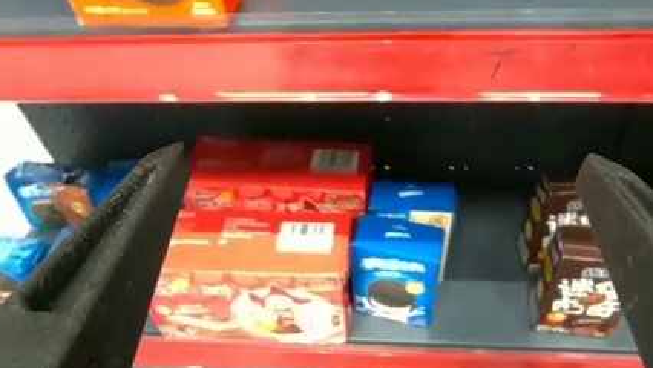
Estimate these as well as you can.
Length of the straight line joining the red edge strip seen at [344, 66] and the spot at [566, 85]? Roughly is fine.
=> approx 5 inches
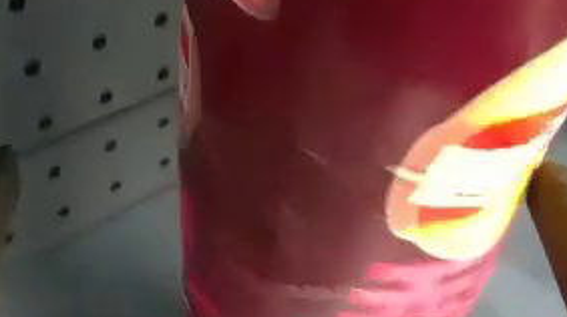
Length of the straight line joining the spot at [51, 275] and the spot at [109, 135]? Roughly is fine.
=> approx 2 inches
